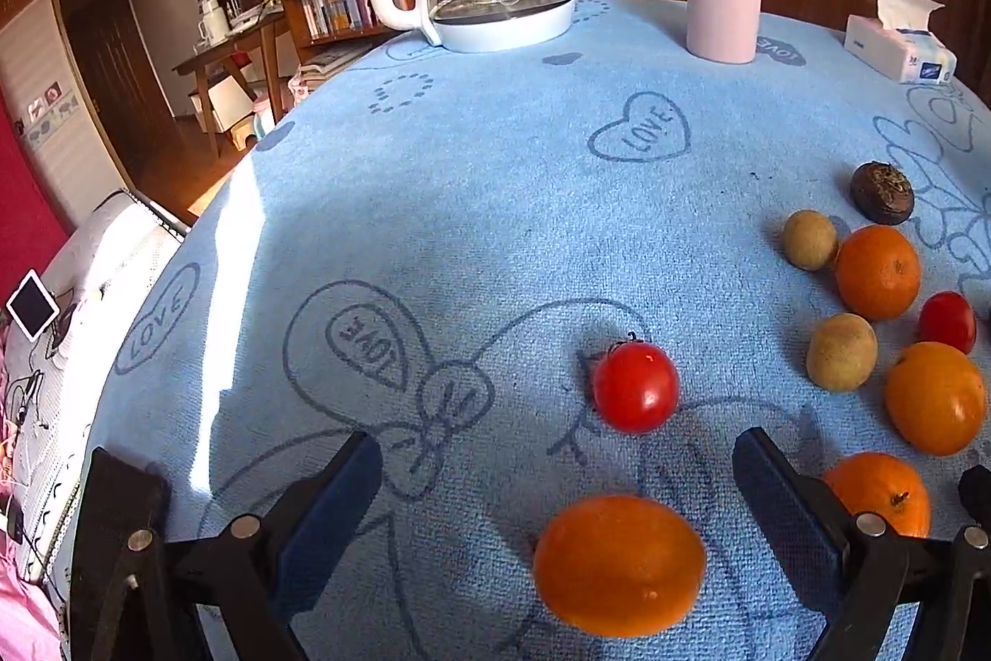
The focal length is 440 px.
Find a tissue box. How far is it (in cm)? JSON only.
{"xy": [864, 41], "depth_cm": 31.9}
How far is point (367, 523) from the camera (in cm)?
11.5
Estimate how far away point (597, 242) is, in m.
0.184
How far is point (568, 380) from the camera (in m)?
0.146
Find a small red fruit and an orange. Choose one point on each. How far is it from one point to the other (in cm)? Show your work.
Small red fruit: at (636, 377), depth ≈ 12.1 cm
Orange: at (616, 565), depth ≈ 8.1 cm
Difference across the image ≈ 3.7 cm
Depth difference = 12.1 - 8.1 = 4.0 cm
Straight-line distance = √(difference across the image² + depth difference²) = √(3.7² + 4.0²) = 5.4 cm
